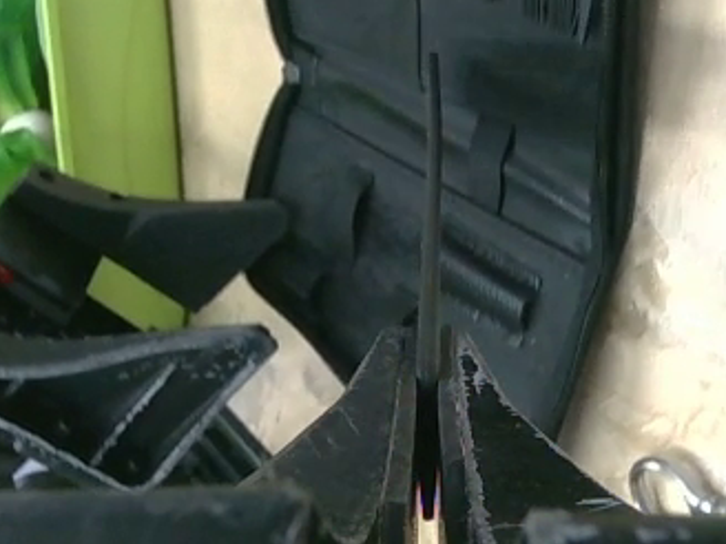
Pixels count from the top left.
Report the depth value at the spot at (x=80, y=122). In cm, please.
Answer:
53.1 cm.
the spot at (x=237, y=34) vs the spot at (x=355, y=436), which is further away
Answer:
The spot at (x=237, y=34).
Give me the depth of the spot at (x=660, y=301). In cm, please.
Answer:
23.9 cm.
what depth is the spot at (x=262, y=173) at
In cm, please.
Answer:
43.1 cm.
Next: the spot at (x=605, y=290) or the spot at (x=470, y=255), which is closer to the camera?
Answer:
The spot at (x=605, y=290).
